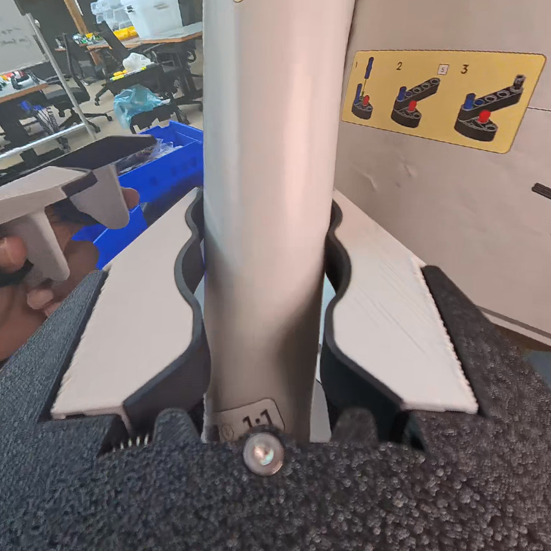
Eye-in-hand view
Looking through the camera, pixel 472,422 is about 2.5 inches away.
The open booklet at pixel 508,215 is at a depth of 6.2 inches.
The page at pixel 270,169 sits 3.7 inches from the camera.
As the crow flies, pixel 91,234 to the page at pixel 270,169 is 21.3 inches.
Comparing how far pixel 314,355 and pixel 178,386 are from the camera, the nearer is pixel 178,386.
Seen from the camera, pixel 509,279 lies at a depth of 6.5 inches.
Pixel 522,266 has a depth from the camera of 6.3 inches.
For pixel 464,156 versus pixel 91,234, closer to the camera is pixel 464,156.
